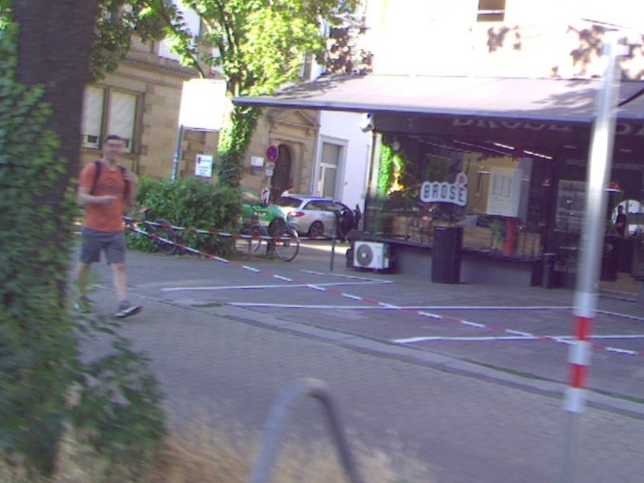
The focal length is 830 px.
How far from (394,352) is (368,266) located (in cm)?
867

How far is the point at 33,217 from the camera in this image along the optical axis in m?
4.05

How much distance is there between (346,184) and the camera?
116 feet

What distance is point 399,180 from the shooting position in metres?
17.1

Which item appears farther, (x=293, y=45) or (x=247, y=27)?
(x=247, y=27)

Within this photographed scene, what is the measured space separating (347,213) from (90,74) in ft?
83.1

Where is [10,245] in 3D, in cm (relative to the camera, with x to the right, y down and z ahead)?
(-137, 2, 403)

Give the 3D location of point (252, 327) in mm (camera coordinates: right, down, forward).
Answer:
(-679, 852, 8729)

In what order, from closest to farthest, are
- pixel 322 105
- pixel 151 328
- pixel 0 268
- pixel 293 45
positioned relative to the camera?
pixel 0 268 → pixel 151 328 → pixel 322 105 → pixel 293 45

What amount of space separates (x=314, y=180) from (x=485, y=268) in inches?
736

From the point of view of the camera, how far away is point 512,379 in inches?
284

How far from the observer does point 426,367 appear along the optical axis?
7.40 meters

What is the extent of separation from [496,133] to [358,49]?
3.03 meters

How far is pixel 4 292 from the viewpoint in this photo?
4010 mm

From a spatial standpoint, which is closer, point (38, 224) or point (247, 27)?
point (38, 224)

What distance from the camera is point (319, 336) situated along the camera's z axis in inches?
337

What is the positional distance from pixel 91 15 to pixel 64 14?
0.37 feet

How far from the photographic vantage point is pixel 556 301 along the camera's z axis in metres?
12.8

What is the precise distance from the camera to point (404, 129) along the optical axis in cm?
1600

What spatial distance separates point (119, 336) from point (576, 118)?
597 cm

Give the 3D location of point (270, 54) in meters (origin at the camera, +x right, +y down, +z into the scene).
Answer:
(-0.79, -2.93, 13.82)

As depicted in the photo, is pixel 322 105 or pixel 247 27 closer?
pixel 322 105

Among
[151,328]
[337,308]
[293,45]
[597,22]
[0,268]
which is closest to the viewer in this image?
[597,22]
